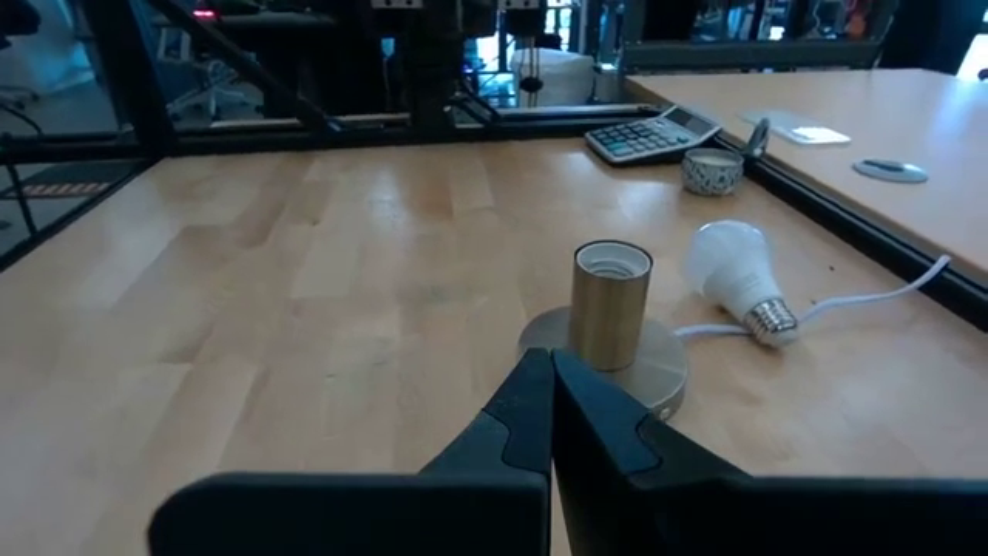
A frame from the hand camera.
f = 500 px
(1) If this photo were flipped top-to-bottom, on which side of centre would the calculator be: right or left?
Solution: right
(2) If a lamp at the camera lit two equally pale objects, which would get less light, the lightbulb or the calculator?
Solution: the calculator
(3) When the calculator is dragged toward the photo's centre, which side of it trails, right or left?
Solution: right
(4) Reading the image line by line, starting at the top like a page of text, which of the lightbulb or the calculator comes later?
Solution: the lightbulb
